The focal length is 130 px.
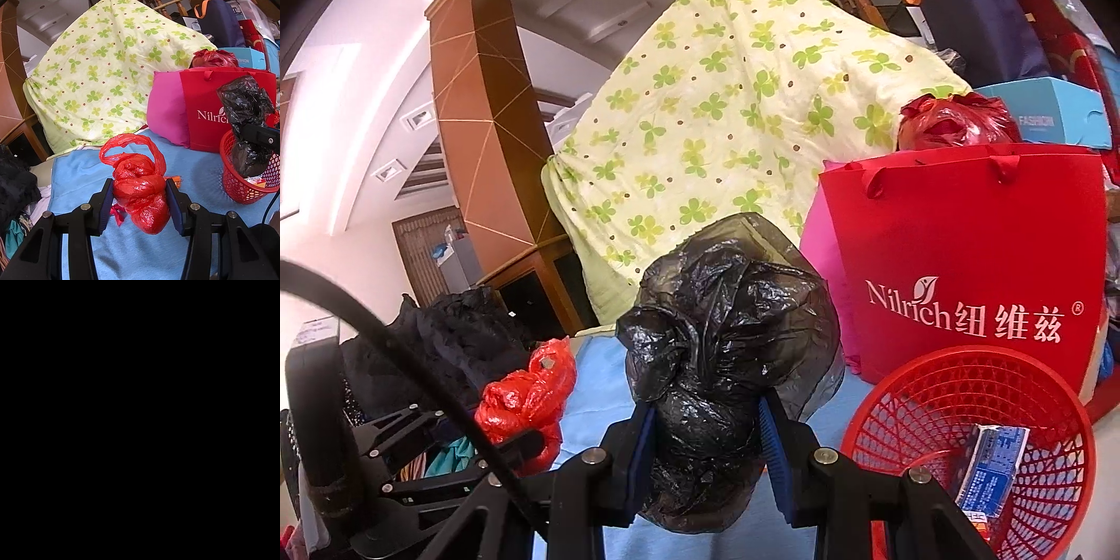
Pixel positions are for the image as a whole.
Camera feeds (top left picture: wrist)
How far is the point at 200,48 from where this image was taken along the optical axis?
1.683 ft

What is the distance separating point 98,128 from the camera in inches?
37.08

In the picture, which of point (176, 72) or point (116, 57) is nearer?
point (176, 72)

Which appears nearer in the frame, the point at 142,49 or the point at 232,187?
the point at 232,187

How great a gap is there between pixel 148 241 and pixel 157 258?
0.197ft

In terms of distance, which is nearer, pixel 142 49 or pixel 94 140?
pixel 142 49

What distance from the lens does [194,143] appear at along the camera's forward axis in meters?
0.519

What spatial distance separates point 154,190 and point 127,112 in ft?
3.111

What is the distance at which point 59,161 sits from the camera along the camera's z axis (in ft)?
2.335

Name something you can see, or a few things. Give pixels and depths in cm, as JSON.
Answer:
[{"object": "blue cloth", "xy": [86, 172], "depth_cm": 65.4}, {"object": "knotted red bag", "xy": [141, 194], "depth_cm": 9.6}, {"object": "red basket", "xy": [244, 190], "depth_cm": 22.2}]

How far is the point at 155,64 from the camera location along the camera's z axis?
0.738m

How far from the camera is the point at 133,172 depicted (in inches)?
4.43

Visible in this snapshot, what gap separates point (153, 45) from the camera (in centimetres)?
64.9

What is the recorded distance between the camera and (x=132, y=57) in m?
0.768

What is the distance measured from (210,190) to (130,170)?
0.353 metres

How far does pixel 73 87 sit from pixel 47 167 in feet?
2.128

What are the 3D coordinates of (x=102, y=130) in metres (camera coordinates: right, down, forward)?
(-0.274, -0.073, 0.941)

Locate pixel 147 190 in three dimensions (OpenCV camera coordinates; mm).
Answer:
(6, 39, 98)
